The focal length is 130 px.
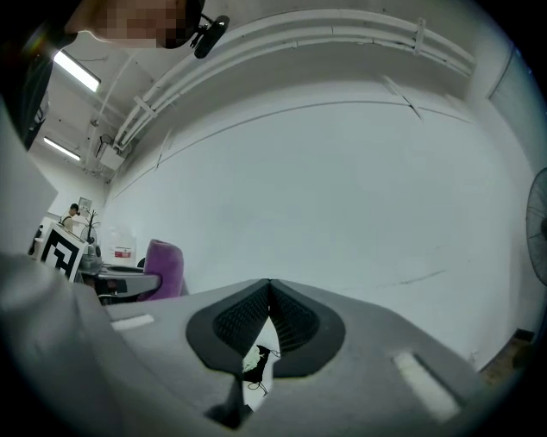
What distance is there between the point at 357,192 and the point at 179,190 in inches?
45.20

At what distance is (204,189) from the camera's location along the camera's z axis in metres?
0.765

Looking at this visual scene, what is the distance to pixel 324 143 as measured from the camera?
23.49 inches

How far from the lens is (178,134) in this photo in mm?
1207

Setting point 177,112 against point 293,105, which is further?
point 177,112

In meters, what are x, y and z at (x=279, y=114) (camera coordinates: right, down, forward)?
(0.046, -0.710, 0.744)

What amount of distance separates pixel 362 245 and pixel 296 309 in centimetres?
50.8

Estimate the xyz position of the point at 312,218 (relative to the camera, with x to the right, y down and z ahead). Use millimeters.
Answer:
(164, 0, 533)

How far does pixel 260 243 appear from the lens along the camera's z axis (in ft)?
1.885

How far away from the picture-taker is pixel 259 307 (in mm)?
89

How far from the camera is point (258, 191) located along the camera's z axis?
25.22 inches

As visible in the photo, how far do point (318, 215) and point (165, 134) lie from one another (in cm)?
225.5

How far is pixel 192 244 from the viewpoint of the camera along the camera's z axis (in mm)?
693

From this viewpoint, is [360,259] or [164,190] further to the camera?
[164,190]

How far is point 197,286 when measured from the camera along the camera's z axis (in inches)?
24.38

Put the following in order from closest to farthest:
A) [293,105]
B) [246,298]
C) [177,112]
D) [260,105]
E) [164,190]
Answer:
[246,298], [293,105], [260,105], [164,190], [177,112]

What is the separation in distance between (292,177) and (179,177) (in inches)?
36.84
